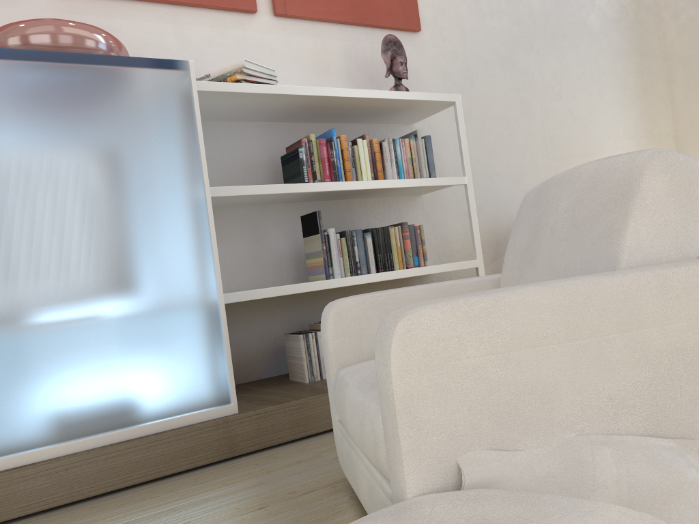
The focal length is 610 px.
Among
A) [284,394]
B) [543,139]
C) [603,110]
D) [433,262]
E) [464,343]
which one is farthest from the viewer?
[603,110]

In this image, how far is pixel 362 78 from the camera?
3.61 m

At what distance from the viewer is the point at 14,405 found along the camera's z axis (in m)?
1.98

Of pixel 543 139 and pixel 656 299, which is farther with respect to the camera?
pixel 543 139

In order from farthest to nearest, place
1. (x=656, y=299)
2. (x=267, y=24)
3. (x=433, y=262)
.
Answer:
(x=433, y=262) > (x=267, y=24) > (x=656, y=299)

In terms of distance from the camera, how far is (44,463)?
198 centimetres

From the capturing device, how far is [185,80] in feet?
7.74

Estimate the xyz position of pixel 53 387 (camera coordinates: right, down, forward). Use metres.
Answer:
(-1.00, 0.42, 2.04)

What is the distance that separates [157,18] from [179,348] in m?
1.74

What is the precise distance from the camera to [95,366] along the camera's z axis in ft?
6.92

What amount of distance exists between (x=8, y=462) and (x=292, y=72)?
2.35 metres

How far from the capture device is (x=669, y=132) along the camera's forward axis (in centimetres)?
518

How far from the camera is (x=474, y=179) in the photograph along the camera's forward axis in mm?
3993

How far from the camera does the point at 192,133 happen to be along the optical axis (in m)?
2.35

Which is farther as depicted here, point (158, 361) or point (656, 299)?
point (158, 361)

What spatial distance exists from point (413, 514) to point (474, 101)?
3455 millimetres

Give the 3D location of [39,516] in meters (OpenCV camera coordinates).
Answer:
(-1.00, 0.82, 1.96)

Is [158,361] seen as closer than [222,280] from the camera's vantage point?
Yes

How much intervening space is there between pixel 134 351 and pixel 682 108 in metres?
4.93

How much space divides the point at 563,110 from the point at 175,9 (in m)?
2.87

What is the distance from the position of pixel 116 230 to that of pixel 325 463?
1115mm

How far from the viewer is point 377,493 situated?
1.34 m

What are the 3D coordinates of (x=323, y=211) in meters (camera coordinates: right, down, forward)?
(-0.14, -0.29, 3.40)
